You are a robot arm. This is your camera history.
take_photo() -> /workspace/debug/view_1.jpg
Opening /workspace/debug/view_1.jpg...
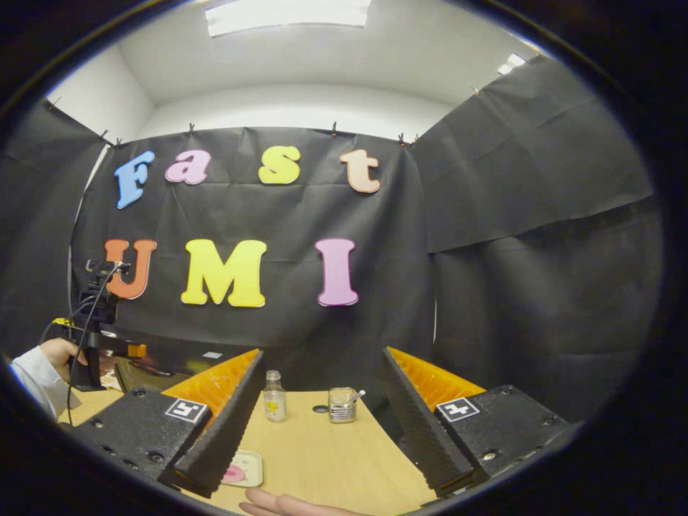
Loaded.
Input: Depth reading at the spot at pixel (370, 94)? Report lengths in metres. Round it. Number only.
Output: 1.61
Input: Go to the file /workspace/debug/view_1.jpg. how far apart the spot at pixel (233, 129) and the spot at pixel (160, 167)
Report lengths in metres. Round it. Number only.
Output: 0.46
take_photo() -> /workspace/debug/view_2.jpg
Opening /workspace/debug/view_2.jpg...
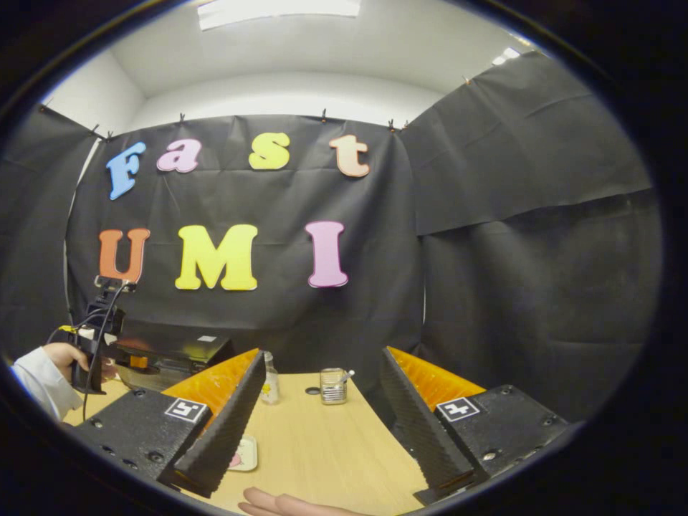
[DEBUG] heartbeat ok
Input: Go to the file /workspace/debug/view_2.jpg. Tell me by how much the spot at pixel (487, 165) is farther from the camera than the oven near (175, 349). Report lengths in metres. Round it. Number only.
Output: 0.22
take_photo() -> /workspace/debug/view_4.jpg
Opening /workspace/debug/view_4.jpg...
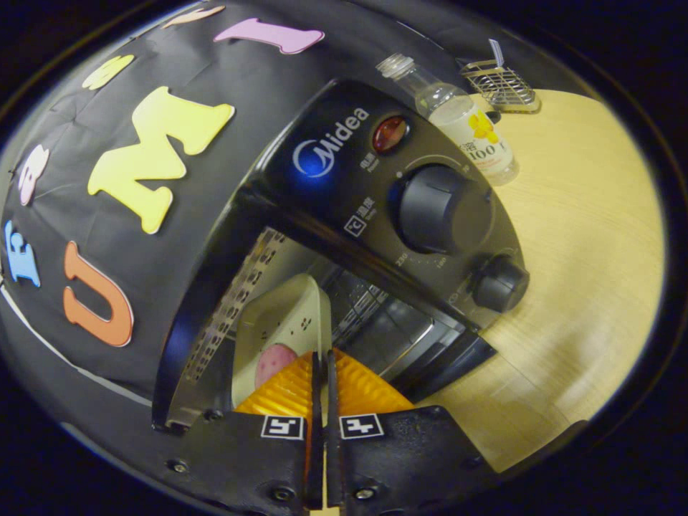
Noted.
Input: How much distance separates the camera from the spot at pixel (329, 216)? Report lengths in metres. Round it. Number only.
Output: 0.07
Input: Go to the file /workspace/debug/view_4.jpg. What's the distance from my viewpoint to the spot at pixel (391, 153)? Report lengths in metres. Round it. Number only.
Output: 0.07
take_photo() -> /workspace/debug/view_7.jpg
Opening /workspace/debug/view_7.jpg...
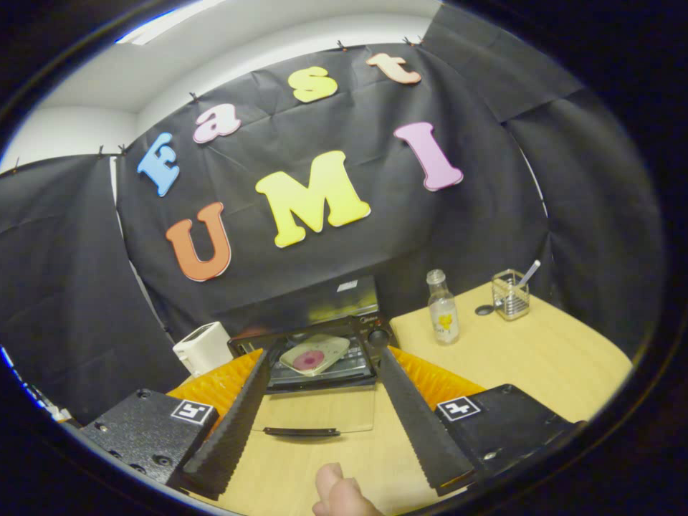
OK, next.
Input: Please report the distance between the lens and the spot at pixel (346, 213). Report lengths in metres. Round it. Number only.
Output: 0.79
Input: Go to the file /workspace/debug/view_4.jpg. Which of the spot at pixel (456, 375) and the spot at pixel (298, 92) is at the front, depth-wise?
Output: spot at pixel (456, 375)
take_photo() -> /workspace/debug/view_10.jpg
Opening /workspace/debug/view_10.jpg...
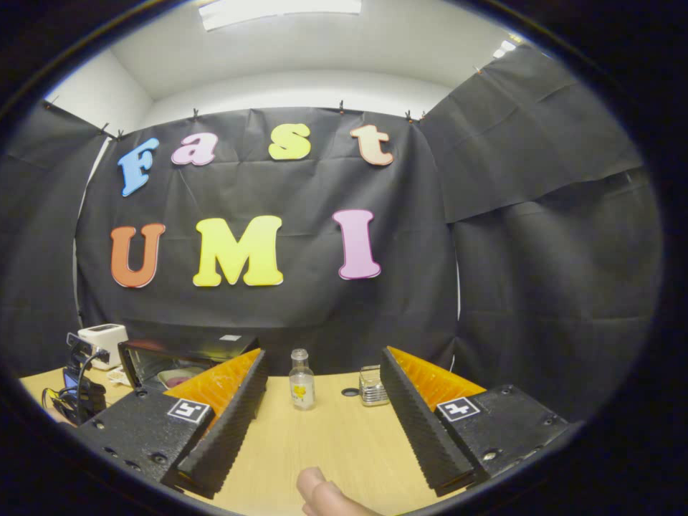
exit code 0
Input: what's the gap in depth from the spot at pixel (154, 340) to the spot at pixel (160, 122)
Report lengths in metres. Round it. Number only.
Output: 0.34
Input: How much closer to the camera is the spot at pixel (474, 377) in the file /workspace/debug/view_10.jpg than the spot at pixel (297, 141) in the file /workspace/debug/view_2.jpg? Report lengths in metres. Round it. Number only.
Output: 0.28
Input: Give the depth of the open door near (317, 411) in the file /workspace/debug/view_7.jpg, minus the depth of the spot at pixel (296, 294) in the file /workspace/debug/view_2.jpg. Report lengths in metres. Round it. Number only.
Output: -0.54
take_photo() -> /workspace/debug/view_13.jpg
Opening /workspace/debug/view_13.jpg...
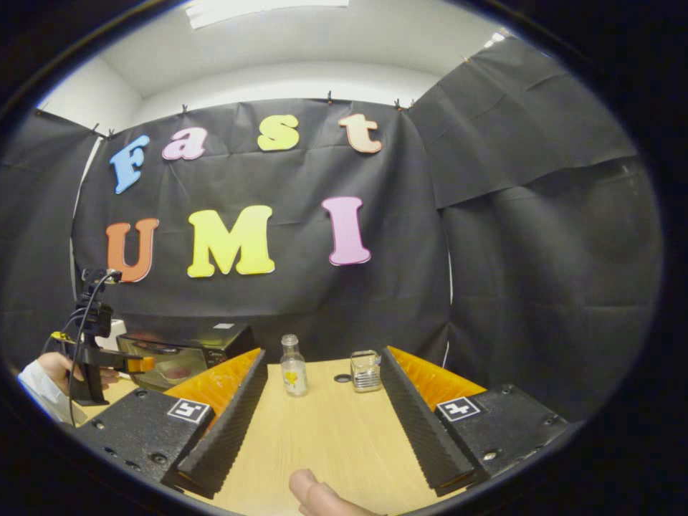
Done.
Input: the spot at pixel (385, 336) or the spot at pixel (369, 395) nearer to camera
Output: spot at pixel (369, 395)
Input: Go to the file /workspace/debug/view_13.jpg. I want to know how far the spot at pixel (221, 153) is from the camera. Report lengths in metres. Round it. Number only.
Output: 0.84
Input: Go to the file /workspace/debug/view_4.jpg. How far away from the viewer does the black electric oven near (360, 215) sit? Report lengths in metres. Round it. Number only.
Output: 0.08
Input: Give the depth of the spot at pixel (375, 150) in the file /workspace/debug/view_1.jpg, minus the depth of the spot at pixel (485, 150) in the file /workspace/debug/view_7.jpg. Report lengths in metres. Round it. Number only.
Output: 0.45
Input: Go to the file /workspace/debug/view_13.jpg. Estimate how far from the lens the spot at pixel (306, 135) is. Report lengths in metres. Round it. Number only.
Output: 0.94
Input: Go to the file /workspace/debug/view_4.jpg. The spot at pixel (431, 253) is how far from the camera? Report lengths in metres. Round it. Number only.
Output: 0.09
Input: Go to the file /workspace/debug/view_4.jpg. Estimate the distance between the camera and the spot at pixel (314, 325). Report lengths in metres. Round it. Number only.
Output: 0.16
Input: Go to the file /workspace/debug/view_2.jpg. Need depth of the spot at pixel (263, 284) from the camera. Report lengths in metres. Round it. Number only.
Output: 0.88
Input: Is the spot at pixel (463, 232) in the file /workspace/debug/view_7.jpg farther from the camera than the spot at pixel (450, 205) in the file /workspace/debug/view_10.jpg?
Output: No
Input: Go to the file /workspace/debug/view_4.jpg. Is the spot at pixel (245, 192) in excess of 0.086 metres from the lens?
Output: No
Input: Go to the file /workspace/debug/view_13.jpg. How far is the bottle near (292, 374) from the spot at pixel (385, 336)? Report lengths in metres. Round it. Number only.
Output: 0.51
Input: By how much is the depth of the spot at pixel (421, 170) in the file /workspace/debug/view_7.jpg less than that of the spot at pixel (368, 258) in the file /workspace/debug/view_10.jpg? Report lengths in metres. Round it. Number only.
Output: 0.16
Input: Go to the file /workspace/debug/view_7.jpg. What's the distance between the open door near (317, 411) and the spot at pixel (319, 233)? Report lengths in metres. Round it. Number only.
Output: 0.62
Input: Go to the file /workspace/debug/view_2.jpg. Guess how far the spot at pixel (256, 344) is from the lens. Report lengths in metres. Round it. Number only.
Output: 0.83
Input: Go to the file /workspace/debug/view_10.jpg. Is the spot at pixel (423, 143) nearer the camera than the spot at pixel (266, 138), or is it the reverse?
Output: spot at pixel (266, 138)
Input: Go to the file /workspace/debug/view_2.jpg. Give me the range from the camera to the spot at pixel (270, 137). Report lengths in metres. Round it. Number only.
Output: 0.98
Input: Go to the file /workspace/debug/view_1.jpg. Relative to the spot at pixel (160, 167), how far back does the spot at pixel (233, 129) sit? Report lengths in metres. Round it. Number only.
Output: 0.17
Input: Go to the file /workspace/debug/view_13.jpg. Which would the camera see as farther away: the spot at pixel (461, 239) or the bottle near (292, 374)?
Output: spot at pixel (461, 239)
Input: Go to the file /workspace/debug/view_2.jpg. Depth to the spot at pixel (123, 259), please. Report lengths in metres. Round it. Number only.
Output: 0.68
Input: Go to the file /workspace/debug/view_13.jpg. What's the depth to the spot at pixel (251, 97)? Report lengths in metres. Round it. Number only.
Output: 0.91
